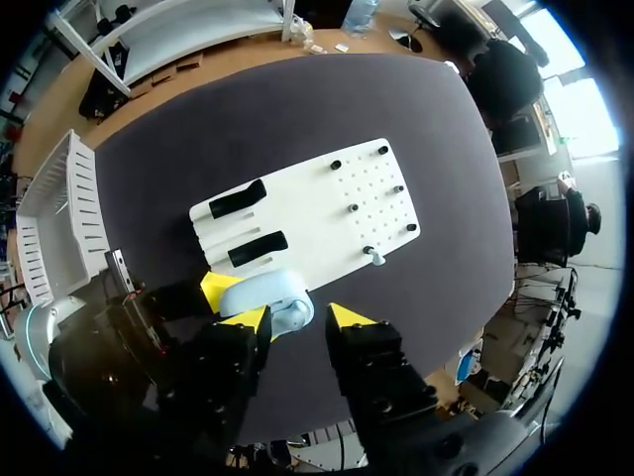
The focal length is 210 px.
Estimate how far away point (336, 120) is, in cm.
27.4
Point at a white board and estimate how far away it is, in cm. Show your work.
Pixel: (307, 202)
Endpoints: (285, 168), (330, 282)
Size in pixels = √((330 - 285)² + (282 - 168)²) = 123 px
Real size ≈ 15.8 cm
Depth = focal length × real size / size in pixels = 210 × 15.8 / 123 = 27.0 cm
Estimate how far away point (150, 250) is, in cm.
23.6
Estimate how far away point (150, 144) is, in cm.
23.1
